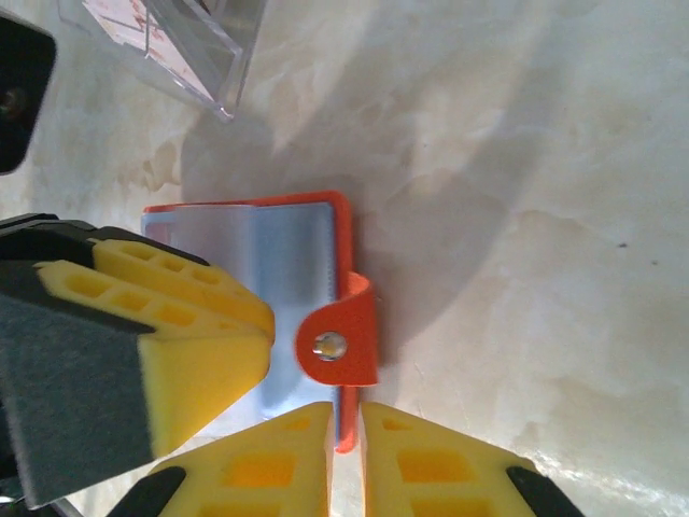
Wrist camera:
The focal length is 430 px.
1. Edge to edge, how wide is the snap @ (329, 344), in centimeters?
1.1 centimeters
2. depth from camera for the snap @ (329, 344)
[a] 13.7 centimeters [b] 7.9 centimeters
[a]
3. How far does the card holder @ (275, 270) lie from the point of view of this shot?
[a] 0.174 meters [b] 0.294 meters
[a]
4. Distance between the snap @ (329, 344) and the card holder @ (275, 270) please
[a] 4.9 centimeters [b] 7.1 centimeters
[a]
